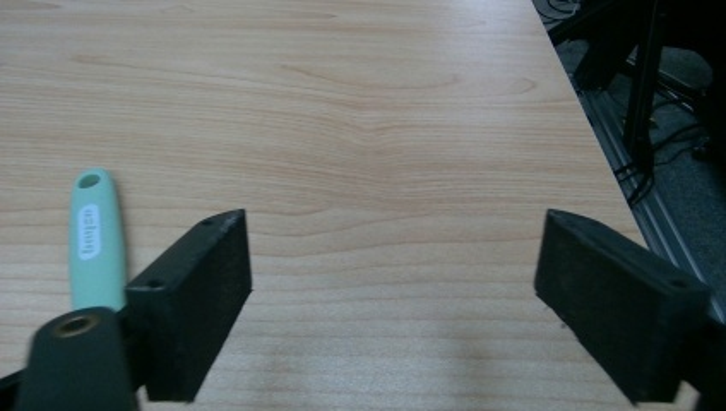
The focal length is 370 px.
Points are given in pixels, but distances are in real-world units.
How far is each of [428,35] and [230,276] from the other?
204 mm

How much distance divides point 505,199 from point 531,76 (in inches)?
3.72

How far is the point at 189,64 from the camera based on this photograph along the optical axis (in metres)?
0.205

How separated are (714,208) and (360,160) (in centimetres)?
109.1

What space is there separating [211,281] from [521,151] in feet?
0.495

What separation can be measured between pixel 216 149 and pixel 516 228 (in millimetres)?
133

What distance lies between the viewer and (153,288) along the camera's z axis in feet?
0.197

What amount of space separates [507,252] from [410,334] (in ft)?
0.166

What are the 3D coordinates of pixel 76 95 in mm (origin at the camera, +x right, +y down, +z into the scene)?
(-145, -56, 187)

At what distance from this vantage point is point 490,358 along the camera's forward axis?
11.9 cm

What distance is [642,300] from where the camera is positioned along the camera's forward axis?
64 mm

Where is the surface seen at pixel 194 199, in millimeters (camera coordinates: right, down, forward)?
(-69, -2, 152)

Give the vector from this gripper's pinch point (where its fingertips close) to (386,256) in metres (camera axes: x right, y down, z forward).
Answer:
(0.000, 0.012, 0.027)

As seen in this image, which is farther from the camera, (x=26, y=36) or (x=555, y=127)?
(x=26, y=36)

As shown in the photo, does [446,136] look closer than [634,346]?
No

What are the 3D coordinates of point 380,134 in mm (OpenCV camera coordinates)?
(9, -34, 177)

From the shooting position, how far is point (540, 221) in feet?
0.496

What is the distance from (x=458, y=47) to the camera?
22.3 cm

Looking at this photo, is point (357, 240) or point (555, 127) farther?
point (555, 127)

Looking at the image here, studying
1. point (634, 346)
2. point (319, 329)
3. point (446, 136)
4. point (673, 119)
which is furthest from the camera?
point (673, 119)

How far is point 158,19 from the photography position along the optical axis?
23.1 centimetres

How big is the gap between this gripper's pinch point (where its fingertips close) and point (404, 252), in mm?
31

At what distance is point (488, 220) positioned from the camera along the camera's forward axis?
15.1 cm

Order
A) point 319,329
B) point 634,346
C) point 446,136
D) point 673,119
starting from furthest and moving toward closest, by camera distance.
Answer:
point 673,119 → point 446,136 → point 319,329 → point 634,346

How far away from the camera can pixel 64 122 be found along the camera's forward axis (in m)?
0.176

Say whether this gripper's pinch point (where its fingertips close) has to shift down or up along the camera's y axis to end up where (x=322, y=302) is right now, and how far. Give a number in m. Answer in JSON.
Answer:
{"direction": "down", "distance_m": 0.027}

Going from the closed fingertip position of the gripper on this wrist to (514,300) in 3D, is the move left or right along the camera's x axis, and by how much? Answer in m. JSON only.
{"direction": "right", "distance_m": 0.045}
